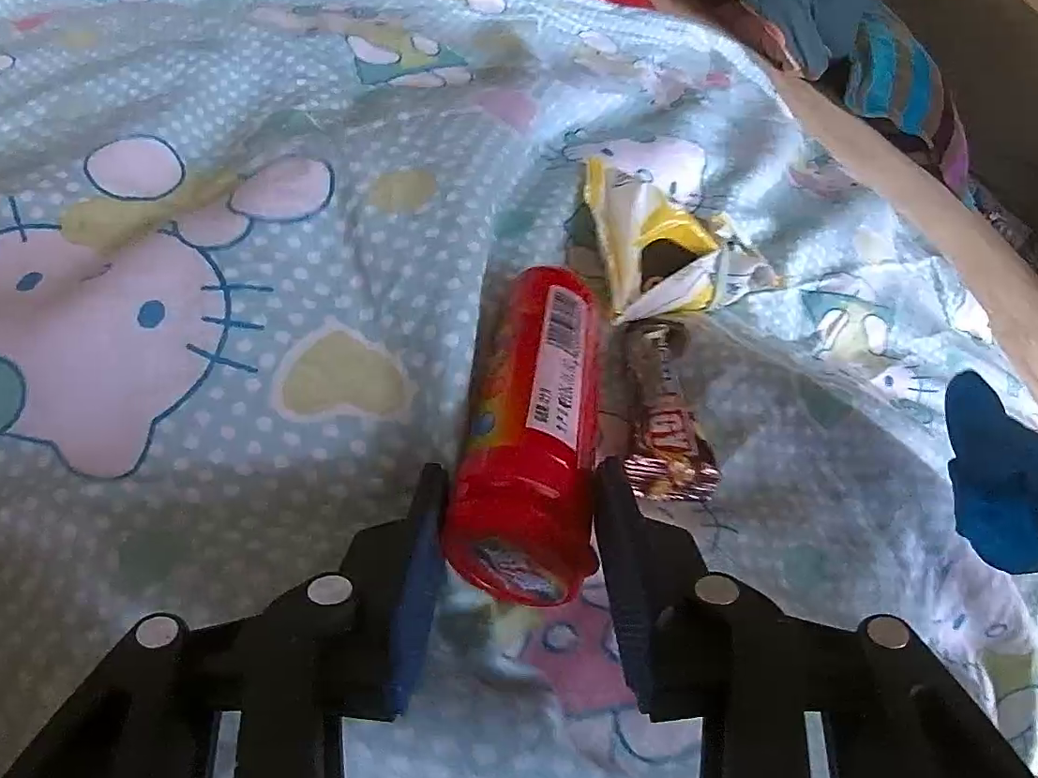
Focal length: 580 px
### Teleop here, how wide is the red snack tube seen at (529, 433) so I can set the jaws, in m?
0.028 meters

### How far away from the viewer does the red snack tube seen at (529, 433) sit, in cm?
11.7 centimeters

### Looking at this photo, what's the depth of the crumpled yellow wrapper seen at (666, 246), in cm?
22.4 centimeters

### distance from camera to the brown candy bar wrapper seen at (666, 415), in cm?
17.0 centimeters

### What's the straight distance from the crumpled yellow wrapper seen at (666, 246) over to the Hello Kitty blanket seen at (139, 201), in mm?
190 millimeters

